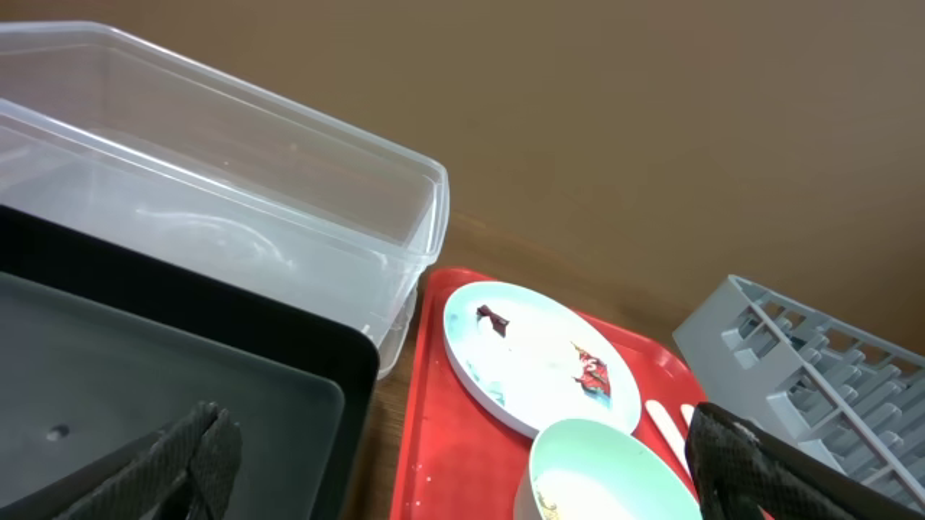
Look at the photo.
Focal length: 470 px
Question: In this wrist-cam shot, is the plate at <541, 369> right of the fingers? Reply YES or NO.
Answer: YES

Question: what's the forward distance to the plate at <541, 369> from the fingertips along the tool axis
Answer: About 0.244 metres

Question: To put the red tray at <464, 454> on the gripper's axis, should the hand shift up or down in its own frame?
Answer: Down

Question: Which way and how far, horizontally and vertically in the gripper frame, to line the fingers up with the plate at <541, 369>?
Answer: 0.065 metres to the right; 0.182 metres down

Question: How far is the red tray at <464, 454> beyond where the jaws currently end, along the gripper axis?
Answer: About 0.147 metres

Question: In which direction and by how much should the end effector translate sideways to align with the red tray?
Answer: 0.001 metres to the right

